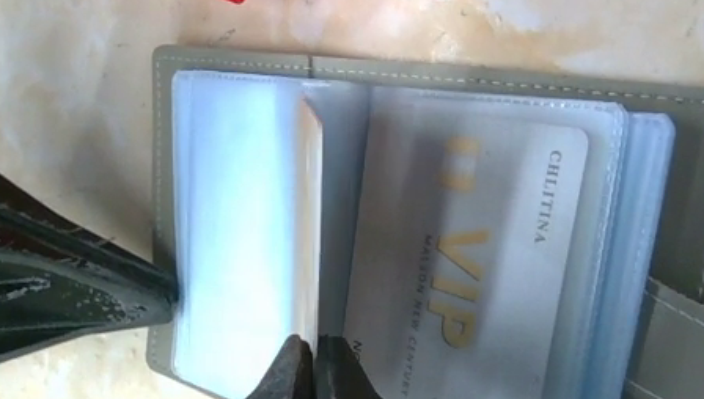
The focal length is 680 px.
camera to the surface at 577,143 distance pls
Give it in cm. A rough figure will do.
14
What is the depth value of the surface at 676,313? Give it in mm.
132
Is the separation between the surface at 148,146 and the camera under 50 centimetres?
yes
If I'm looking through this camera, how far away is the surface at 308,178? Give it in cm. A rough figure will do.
16
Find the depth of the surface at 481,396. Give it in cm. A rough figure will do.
15
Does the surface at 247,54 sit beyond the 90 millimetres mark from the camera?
yes
